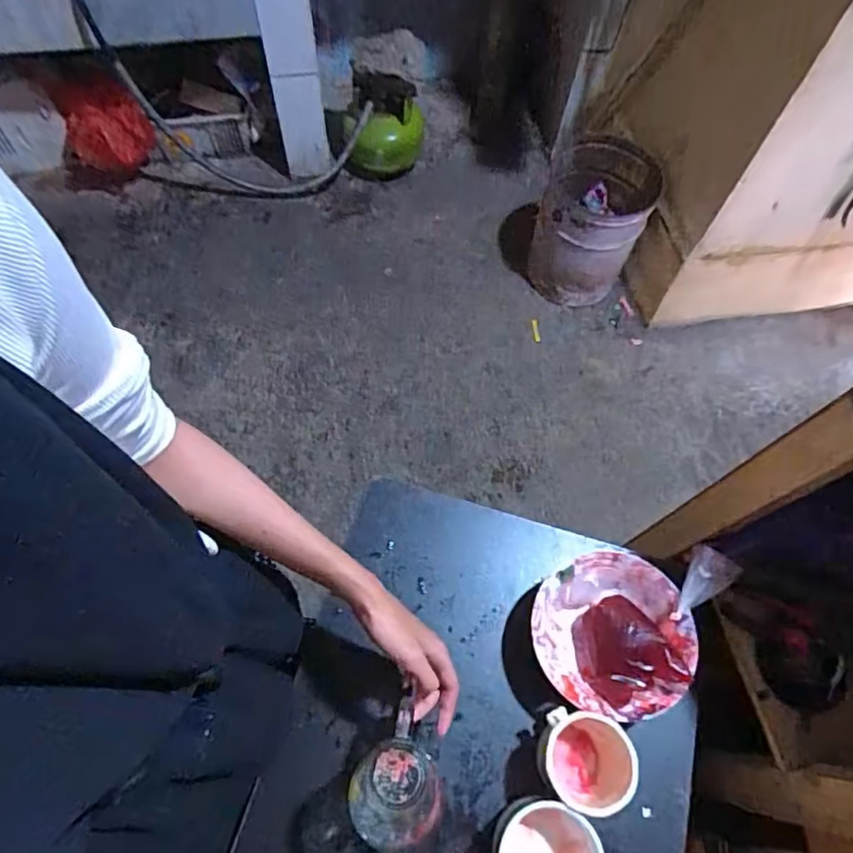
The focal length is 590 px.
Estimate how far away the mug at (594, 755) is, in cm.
53.9
